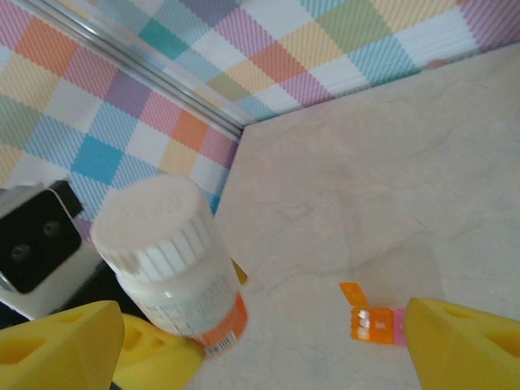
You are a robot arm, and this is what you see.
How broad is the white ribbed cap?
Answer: 3.8 centimetres
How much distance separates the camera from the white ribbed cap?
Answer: 10.5 centimetres
